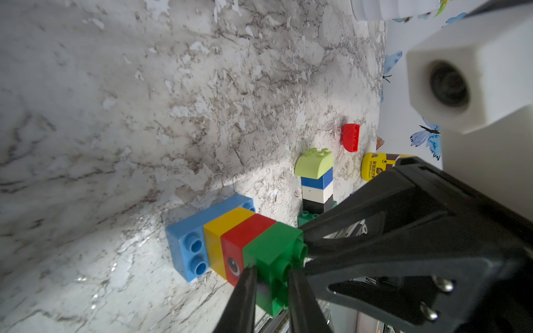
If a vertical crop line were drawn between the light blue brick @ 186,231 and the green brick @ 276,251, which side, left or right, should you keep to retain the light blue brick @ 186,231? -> left
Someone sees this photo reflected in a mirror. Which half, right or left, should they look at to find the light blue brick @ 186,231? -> right
